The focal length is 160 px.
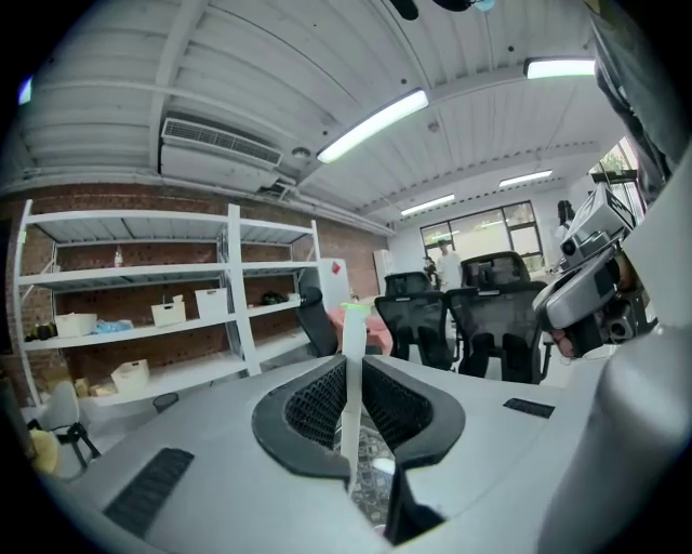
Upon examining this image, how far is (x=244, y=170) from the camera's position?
1456 mm

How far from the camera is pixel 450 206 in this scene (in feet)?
13.71

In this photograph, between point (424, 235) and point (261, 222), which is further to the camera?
point (424, 235)

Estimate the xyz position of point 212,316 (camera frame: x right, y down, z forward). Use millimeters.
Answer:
(-1050, 303, 1024)

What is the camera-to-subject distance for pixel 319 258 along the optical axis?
1.97 metres

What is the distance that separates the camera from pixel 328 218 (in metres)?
3.15

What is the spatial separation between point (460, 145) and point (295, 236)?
108.15 inches

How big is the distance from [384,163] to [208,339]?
3267 mm

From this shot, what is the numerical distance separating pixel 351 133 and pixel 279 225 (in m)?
1.15

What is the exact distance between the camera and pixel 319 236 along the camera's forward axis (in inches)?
116.81

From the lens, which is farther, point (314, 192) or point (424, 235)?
point (424, 235)

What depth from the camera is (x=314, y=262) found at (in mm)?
1909

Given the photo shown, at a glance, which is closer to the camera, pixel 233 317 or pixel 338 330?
pixel 233 317

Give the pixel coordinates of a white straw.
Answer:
(351, 324)

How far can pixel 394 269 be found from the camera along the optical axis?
5.00m

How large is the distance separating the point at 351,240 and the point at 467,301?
3279 millimetres

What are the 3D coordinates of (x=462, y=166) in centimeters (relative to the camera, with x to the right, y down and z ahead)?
(200.4, -198.3, 226.1)

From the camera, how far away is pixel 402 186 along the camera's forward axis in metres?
2.96
